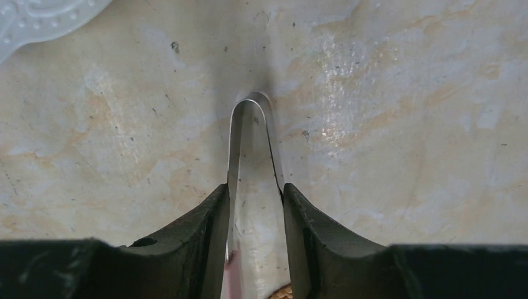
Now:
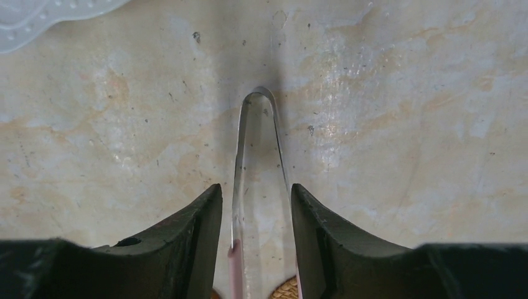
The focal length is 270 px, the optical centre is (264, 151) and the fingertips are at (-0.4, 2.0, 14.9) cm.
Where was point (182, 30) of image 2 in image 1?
[158, 41]
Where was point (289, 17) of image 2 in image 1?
[271, 17]
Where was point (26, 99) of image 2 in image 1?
[5, 126]
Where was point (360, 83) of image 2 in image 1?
[355, 82]
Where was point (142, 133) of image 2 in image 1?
[129, 152]
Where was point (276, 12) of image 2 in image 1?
[257, 14]
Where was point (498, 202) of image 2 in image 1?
[513, 195]
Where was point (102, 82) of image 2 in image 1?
[81, 103]
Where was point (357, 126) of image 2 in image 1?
[354, 127]
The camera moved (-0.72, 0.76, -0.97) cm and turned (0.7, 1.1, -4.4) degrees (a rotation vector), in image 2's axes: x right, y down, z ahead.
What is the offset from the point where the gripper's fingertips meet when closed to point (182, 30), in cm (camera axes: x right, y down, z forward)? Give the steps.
Match in image 1: (158, 41)
Lens distortion: small
Without the rotation = (158, 41) rotated by (-0.7, -1.1, 4.4) degrees = (161, 36)
Parallax in x = 161 − 182 = -21 px
Pixels from centre = 161 − 264 = -103 px
Depth = (focal length × move right − pixels from centre × move ahead) / parallax = (270 × (-0.72) − (-103) × (-0.97)) / (-21) = (-194.4 − 99.91) / (-21) = -294.31 / (-21) = 14.0 cm
Right of the camera = (x − centre x) × depth / focal length = (182 − 264) × 14.0 / 270 = -4.3 cm
Down from the camera = (y − centre y) × depth / focal length = (30 − 151) × 14.0 / 270 = -6.3 cm
From the fingertips = (right, down, depth) − fingertips = (-4.3, -6.3, 14.0) − (-0.4, 2.0, 14.9) = (-3.9, -8.3, -0.9) cm
Between the fingers? no
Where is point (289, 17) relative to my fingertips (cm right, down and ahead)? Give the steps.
Match in image 1: (271, 17)
Lens distortion: small
Without the rotation = (271, 17) rotated by (-0.7, -1.1, 4.4) degrees = (276, 22)
Parallax in x = 276 − 289 = -13 px
Pixels from centre = 276 − 264 = 12 px
Depth = (focal length × move right − pixels from centre × move ahead) / parallax = (270 × (-0.72) − 12 × (-0.97)) / (-13) = (-194.4 − (-11.64)) / (-13) = -182.76 / (-13) = 14.1 cm
Right of the camera = (x − centre x) × depth / focal length = (289 − 264) × 14.1 / 270 = 1.3 cm
Down from the camera = (y − centre y) × depth / focal length = (17 − 151) × 14.1 / 270 = -7.0 cm
From the fingertips = (right, down, depth) − fingertips = (1.3, -7.0, 14.1) − (-0.4, 2.0, 14.9) = (1.7, -9.0, -0.8) cm
Between the fingers? no
